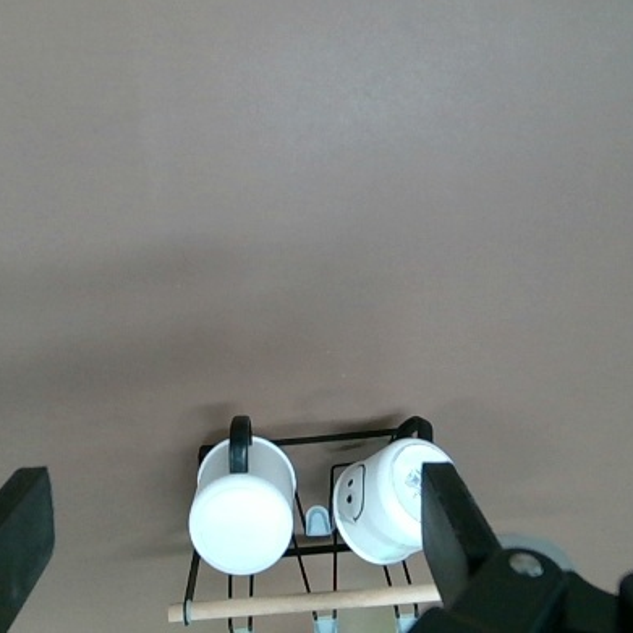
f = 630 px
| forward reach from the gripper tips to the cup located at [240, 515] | 0.323 meters |
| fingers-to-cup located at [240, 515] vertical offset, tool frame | down by 0.197 meters |
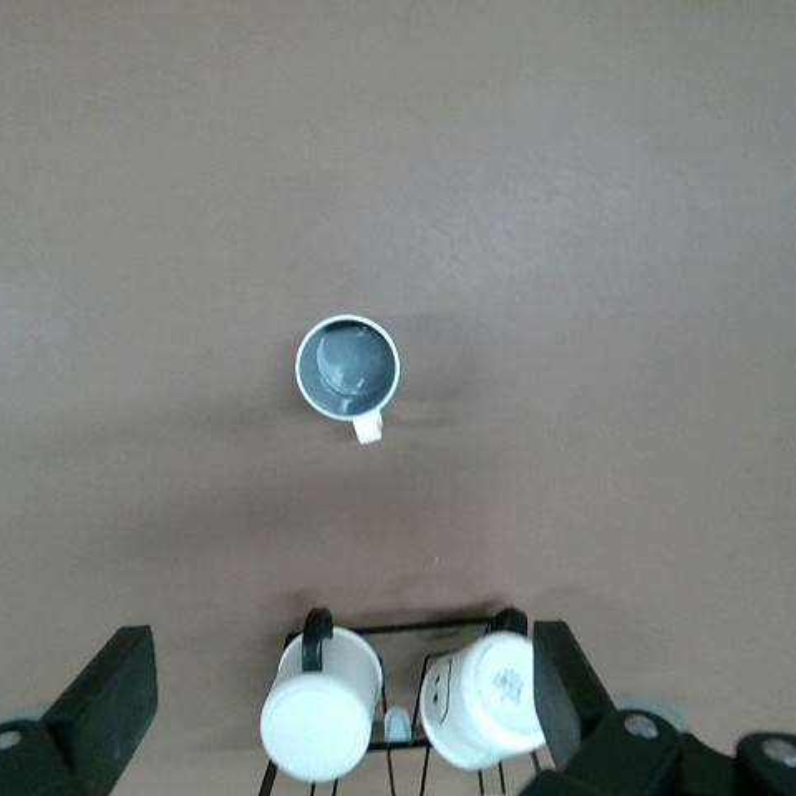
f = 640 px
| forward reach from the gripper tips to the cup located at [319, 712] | 0.297 meters |
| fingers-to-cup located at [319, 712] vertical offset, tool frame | down by 0.212 meters |
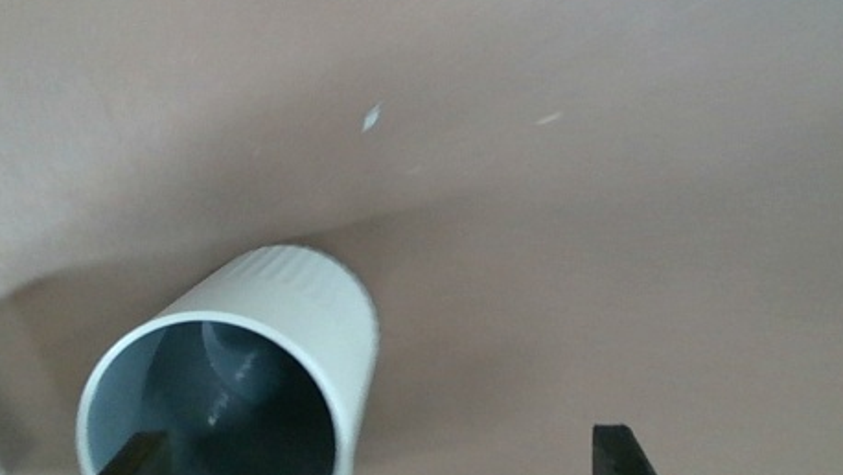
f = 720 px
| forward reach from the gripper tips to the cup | 0.122 meters |
